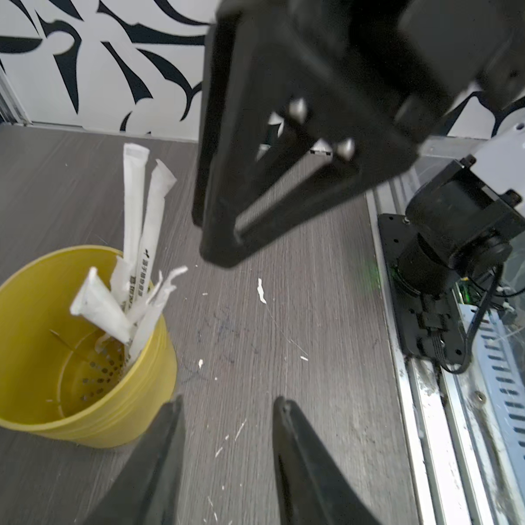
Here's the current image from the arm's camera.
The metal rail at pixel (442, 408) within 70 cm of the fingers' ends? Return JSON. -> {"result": true}
